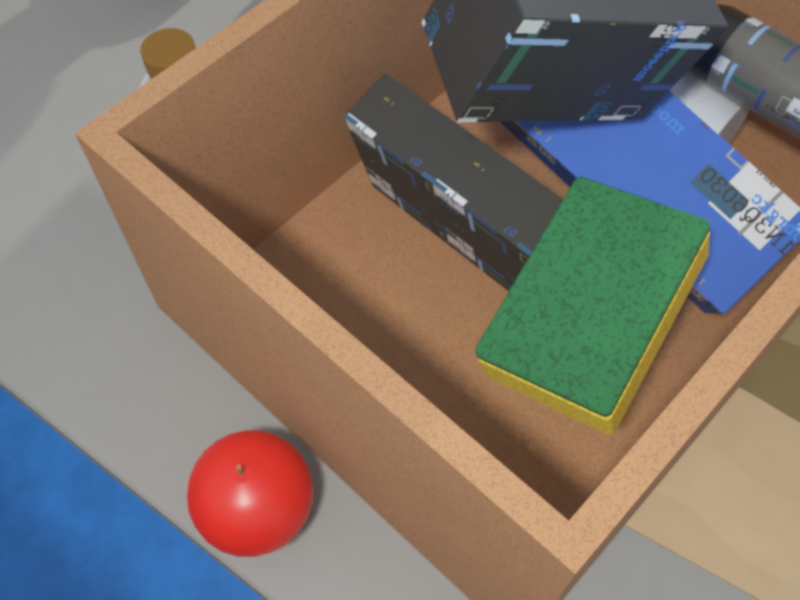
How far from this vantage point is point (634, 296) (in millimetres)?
430

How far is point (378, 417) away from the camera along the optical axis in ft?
1.256

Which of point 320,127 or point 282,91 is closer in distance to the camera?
point 282,91

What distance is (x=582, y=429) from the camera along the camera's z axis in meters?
0.538

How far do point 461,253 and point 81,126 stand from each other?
0.954ft

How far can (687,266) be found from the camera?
0.431m

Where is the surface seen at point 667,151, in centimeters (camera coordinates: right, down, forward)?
(15.2, -8.4, 51.9)

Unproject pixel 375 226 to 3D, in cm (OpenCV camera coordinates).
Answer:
(-1.6, -4.9, 60.9)

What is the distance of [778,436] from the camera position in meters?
0.536

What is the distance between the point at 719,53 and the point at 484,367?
0.252m

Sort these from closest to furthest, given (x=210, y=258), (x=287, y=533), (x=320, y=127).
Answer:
(x=210, y=258)
(x=287, y=533)
(x=320, y=127)

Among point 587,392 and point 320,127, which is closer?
point 587,392

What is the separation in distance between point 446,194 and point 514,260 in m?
0.054

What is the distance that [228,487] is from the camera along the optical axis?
1.514 ft

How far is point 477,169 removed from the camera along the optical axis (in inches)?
20.20

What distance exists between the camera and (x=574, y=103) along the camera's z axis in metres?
0.469

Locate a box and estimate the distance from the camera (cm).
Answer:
[566,55], 42.7 cm

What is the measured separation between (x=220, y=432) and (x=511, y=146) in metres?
0.281
